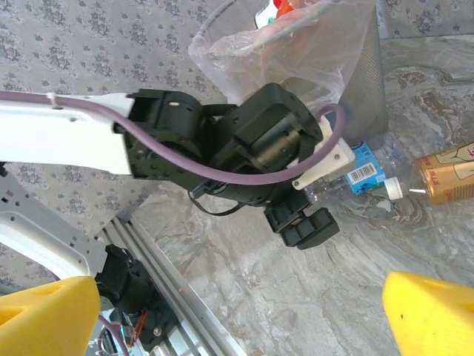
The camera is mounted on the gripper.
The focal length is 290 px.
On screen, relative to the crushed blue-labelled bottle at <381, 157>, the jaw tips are lower.
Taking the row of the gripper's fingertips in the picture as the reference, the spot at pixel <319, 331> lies below it.
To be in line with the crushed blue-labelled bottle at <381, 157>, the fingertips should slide 202 mm to the right.
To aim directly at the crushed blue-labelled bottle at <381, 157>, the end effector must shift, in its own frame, down.
